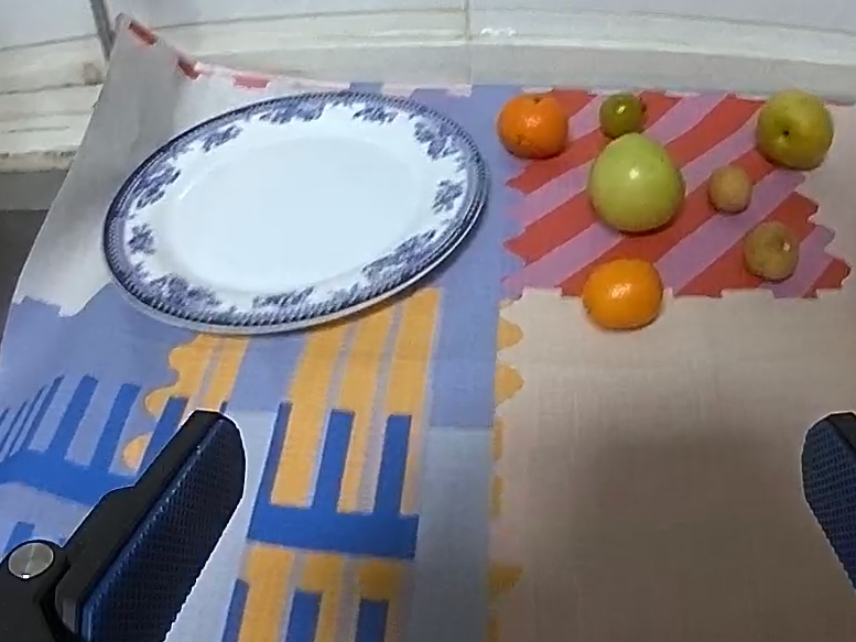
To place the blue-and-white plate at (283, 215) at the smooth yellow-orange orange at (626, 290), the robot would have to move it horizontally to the right in the image.
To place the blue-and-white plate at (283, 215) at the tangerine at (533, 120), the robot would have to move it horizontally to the right in the image.
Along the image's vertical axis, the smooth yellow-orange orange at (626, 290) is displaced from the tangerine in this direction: down.
